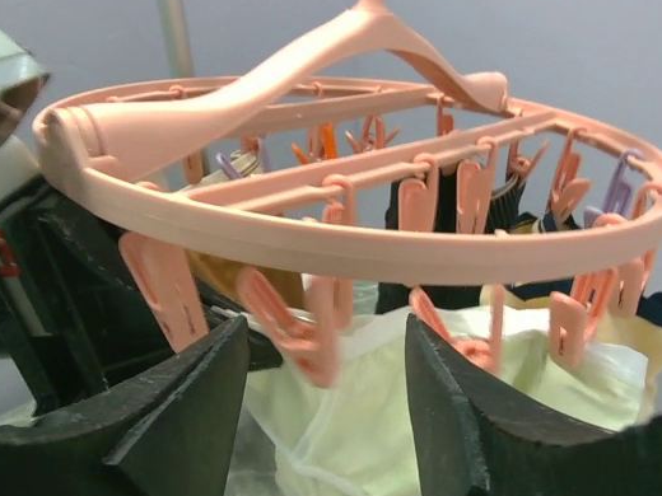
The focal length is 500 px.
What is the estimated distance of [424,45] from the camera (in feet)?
0.948

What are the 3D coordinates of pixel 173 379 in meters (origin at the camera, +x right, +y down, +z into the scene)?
(-0.030, 0.025, 0.095)

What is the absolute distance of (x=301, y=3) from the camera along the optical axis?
2.050 feet

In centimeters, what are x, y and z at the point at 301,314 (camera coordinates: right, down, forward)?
(-1.2, 2.7, 20.3)

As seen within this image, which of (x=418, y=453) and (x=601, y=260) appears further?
(x=601, y=260)

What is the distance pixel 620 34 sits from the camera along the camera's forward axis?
0.431 metres

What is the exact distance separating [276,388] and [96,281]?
10.2 cm

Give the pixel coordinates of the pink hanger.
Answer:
[358, 238]

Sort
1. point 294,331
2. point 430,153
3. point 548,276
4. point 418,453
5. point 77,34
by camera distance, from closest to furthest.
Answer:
point 418,453 < point 548,276 < point 294,331 < point 430,153 < point 77,34

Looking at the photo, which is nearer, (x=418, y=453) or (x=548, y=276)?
(x=418, y=453)

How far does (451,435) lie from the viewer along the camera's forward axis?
3.25 inches

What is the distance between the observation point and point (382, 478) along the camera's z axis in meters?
0.259

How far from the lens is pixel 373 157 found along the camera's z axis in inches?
8.72

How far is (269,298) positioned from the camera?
0.189 metres

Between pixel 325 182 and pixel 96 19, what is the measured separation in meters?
0.430

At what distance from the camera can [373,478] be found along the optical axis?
0.851ft

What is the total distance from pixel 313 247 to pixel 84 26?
0.469 meters

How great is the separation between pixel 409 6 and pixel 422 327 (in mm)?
579
